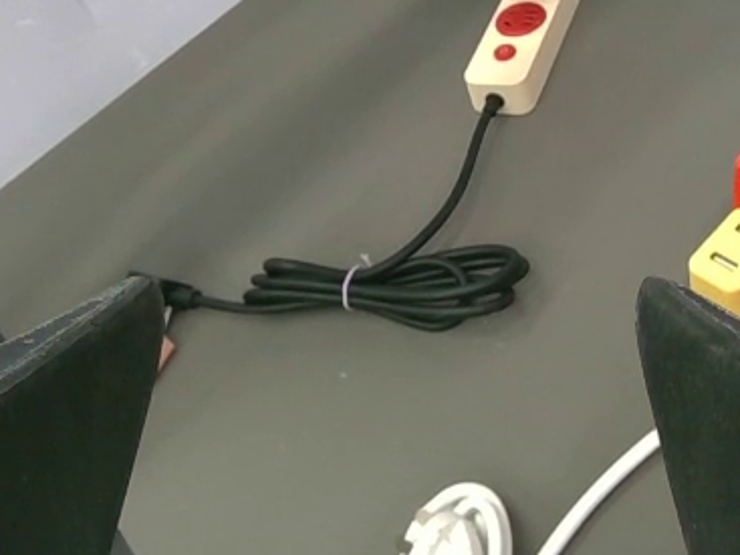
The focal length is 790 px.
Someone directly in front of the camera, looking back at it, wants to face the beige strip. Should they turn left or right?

Left.

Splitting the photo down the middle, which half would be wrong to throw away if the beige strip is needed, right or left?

Right.

